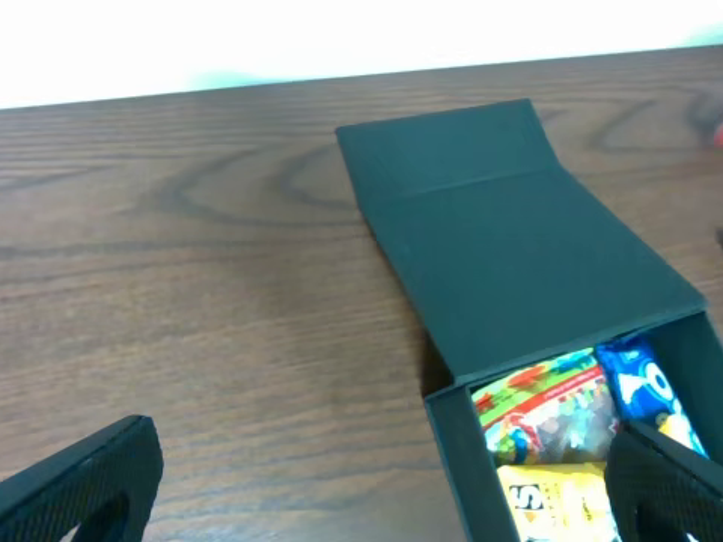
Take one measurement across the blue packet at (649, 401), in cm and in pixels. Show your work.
Real size ≈ 4.2 cm
Endpoints: (621, 416), (672, 390)
Apparent size = √((672 − 621)² + (416 − 390)²) = 57 px
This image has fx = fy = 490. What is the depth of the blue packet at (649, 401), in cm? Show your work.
Depth = focal length × real size ÷ apparent size = 490 × 4.2 ÷ 57 = 36.1 cm
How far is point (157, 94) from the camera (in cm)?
41.4
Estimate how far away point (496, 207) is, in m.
0.413
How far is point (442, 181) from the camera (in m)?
0.431
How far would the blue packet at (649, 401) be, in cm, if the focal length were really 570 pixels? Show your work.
Depth = focal length × real size ÷ apparent size = 570 × 4.2 ÷ 57 = 42.0 cm
